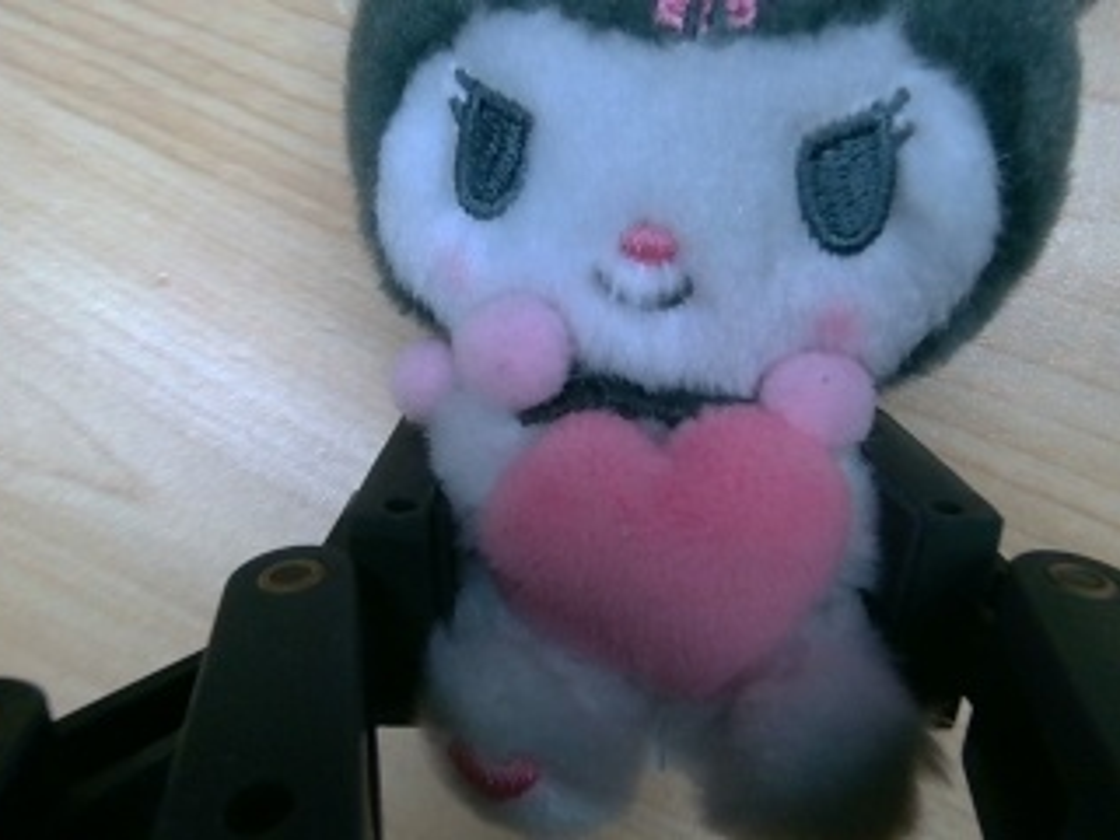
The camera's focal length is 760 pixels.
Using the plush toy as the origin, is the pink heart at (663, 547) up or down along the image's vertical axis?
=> Down.
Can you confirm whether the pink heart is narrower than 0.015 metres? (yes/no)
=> No.
